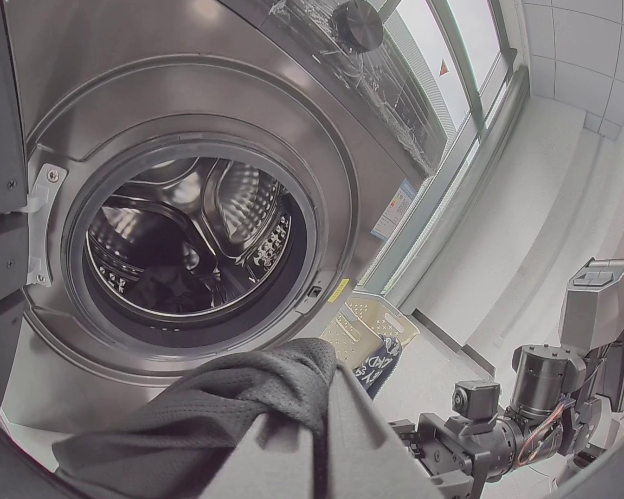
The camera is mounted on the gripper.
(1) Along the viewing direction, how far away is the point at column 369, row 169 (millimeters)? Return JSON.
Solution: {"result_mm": 317}
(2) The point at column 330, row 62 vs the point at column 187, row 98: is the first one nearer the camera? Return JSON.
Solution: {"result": false}
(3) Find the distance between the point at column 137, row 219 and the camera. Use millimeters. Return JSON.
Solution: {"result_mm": 450}
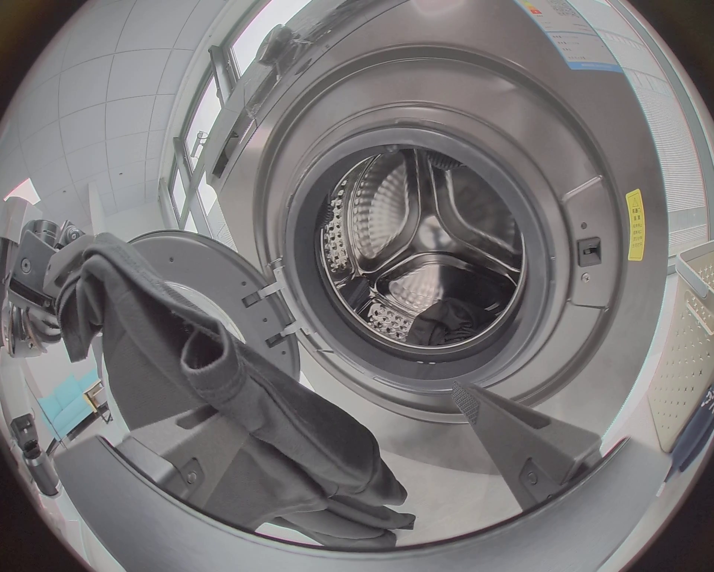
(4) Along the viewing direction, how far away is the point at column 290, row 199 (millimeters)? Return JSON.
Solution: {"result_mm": 221}
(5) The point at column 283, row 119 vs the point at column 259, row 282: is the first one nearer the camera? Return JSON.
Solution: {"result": true}
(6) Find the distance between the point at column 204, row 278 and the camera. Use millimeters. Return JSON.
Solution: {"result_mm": 250}
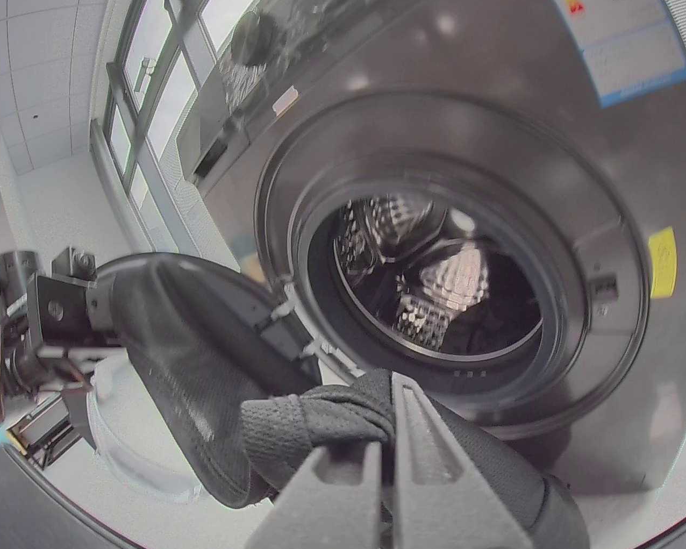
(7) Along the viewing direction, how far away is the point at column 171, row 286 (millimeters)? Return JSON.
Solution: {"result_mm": 366}
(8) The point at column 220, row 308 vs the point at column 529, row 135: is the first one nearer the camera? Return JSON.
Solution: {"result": false}
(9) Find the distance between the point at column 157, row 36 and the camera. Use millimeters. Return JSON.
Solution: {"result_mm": 1353}
